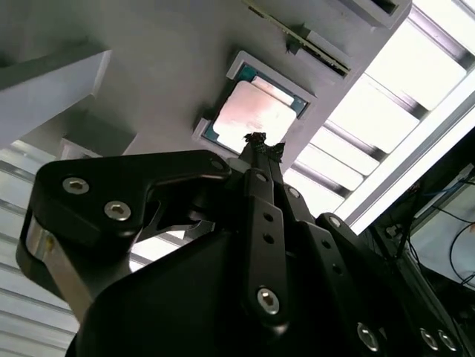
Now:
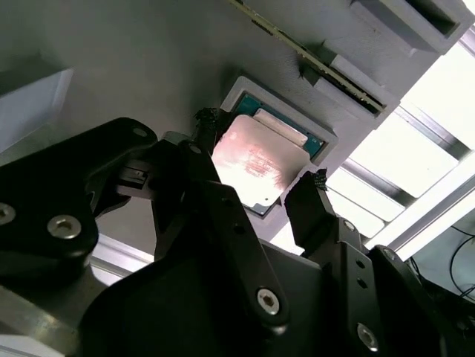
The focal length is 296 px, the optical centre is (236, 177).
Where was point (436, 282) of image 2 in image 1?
[437, 270]
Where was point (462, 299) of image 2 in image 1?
[462, 287]
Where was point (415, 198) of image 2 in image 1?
[387, 154]
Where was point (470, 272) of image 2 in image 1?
[469, 260]
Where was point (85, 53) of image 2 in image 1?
[122, 36]
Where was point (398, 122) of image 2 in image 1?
[368, 89]
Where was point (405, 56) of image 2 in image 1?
[368, 34]
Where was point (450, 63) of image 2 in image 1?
[404, 39]
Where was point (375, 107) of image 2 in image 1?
[343, 70]
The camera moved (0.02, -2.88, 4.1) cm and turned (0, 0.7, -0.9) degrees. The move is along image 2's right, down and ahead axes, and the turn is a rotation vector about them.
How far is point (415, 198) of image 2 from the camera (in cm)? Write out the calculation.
Same point in image 1: (387, 154)
Lens distortion: small
Without the rotation = (387, 154) rotated by (0, -0.7, 0.9) degrees = (383, 156)
Shift in y = 156 - 198 = -42 px
Pixels from centre = 156 - 177 = -21 px
Depth = (focal length * move down - pixels from centre * move ahead) / shift = (296 * (-2.88) - (-21) * 4.1) / (-42) = (-852.48 - (-86.1)) / (-42) = -766.38 / (-42) = 18.2 cm
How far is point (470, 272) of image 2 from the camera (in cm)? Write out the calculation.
Same point in image 1: (469, 260)
Lens distortion: small
Without the rotation = (469, 260) rotated by (0, -0.7, 0.9) degrees = (462, 263)
Shift in y = 263 - 272 = -9 px, too small to triangulate
Depth ~ 124.9 cm
